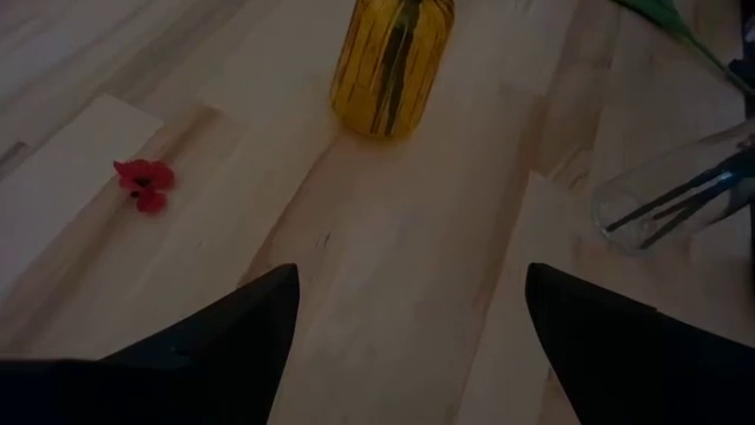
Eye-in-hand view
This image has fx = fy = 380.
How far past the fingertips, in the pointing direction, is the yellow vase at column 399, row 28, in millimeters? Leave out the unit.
130
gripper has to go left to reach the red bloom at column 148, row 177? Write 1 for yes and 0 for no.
1
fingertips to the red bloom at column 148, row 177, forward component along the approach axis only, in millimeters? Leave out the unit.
117
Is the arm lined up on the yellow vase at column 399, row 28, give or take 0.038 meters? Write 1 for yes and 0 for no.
0
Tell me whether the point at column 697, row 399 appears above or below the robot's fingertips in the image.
below
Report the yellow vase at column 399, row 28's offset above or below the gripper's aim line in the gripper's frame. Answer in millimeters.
80 up
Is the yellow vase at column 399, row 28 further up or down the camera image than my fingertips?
up
